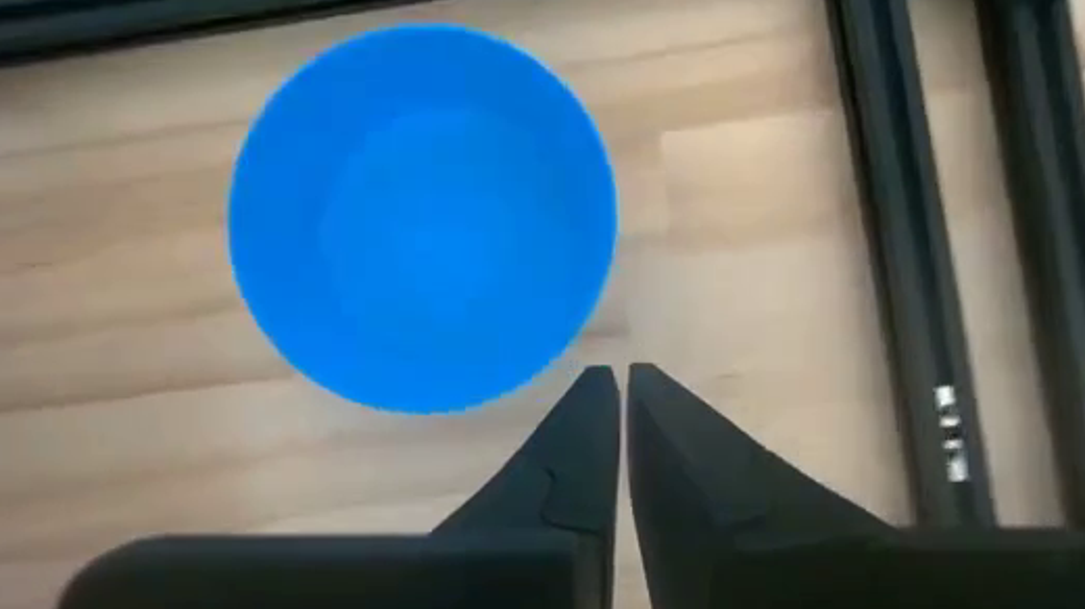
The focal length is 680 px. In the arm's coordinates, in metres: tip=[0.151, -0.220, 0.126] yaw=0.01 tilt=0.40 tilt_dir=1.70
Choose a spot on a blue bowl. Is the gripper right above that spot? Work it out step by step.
Blue bowl: at (424, 203)
Spot straight below the gripper: (609, 344)
Error right in the picture ≈ -0.066 m
Error up in the picture ≈ 0.052 m
Picture right, in the arm's axes = (cos(yaw), sin(yaw)) = (cos(0.01), sin(0.01)) = (1.000, 0.010)
Picture up, in the arm's axes = (-sin(yaw), cos(yaw)) = (-0.010, 1.000)
Move = error right * picture right + error up * picture up = -0.066 * (1.000, 0.010) + 0.052 * (-0.010, 1.000) = (-0.067, 0.051) m
Goal = tip + move = (0.151, -0.220) + (-0.067, 0.051) = (0.084, -0.169) m
Length of the move = sqrt((-0.067)^2 + 0.051^2) = 0.084 m
Lined up (within 0.02 m)? 0.084 >= 0.02, so no
